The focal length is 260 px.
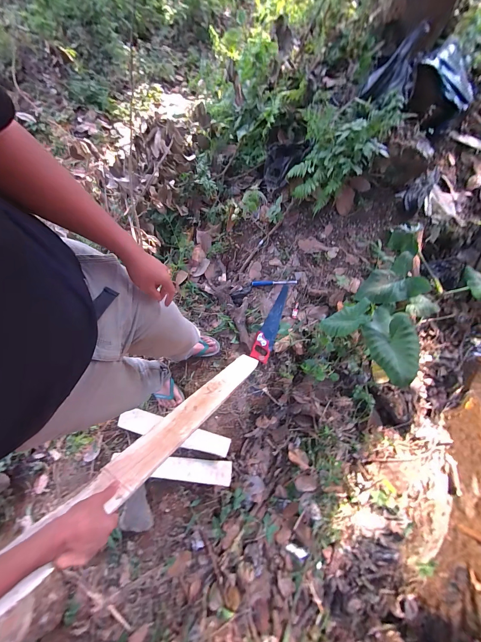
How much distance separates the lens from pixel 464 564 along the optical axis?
4.415ft

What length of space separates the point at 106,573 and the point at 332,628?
98.5 centimetres

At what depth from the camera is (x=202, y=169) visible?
1.469 meters

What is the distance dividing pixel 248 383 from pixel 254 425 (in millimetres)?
209

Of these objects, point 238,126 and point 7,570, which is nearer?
point 7,570

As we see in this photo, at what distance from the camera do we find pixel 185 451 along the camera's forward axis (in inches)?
44.94

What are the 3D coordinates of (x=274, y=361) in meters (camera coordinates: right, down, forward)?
(0.165, 0.201, 1.285)

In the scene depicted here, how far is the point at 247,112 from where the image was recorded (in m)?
1.426

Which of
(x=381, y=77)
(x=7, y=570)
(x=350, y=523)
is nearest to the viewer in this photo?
(x=7, y=570)

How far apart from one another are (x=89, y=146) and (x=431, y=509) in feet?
9.740

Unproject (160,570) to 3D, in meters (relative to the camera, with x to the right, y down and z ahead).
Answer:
(-0.317, 0.981, 1.034)

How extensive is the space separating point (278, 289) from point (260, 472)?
905 mm

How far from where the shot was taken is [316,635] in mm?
1113

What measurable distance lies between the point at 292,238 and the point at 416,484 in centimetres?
134.9

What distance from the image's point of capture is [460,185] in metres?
1.369

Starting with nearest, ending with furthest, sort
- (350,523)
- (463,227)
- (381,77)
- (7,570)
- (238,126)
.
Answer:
(7,570)
(381,77)
(350,523)
(463,227)
(238,126)

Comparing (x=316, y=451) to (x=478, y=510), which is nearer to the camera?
(x=316, y=451)

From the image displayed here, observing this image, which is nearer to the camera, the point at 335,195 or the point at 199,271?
the point at 335,195

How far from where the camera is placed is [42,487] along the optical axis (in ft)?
3.743

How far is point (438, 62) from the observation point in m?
1.122

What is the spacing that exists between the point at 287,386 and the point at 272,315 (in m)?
0.355

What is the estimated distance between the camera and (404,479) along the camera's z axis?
120.8 centimetres

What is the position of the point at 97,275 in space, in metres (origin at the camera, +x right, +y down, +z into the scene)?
(-0.264, -0.084, 0.484)
